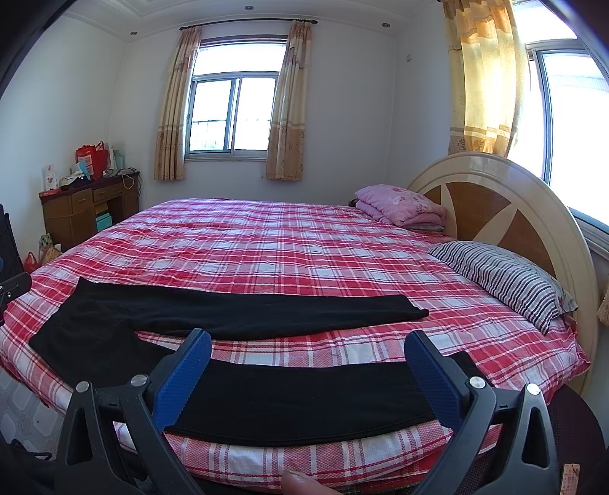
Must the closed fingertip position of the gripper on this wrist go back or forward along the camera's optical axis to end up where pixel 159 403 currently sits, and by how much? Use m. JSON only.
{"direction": "back", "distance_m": 0.072}

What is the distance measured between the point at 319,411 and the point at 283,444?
0.06m

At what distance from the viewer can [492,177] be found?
0.86 meters

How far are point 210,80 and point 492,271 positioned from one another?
2.95 metres

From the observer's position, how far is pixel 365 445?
0.679 ft

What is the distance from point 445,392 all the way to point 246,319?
412mm

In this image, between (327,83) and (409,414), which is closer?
(409,414)

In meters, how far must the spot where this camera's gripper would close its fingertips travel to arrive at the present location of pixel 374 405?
0.21

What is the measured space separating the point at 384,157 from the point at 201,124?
2079mm

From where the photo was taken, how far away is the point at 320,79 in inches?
75.32

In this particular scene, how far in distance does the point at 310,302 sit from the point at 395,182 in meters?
2.06

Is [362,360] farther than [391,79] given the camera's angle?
No

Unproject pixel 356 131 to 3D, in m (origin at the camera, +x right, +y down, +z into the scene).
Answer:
(0.531, -1.390, 2.172)

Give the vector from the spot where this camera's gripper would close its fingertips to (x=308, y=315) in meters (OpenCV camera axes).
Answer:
(0.001, 0.071, 0.340)

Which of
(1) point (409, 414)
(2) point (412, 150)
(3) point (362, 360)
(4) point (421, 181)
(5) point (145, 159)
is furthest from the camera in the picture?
(5) point (145, 159)

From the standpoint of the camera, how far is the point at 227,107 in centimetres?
203.2

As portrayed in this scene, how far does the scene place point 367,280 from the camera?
64.5 cm

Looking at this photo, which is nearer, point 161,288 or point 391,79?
point 161,288

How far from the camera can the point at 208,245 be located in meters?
0.76

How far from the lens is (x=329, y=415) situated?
0.25 metres

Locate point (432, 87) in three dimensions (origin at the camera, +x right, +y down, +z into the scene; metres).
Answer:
(1.024, -1.424, 1.296)

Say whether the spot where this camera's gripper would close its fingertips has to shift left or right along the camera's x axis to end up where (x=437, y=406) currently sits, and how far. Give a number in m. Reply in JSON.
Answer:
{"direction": "right", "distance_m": 0.050}

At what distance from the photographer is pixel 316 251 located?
2.621ft

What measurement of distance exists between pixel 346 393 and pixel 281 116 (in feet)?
7.63

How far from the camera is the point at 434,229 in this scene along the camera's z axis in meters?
1.27

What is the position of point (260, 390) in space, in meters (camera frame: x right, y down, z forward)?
(-0.065, 0.178, 0.287)

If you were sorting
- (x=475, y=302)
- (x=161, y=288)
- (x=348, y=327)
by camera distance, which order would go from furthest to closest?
(x=475, y=302), (x=161, y=288), (x=348, y=327)
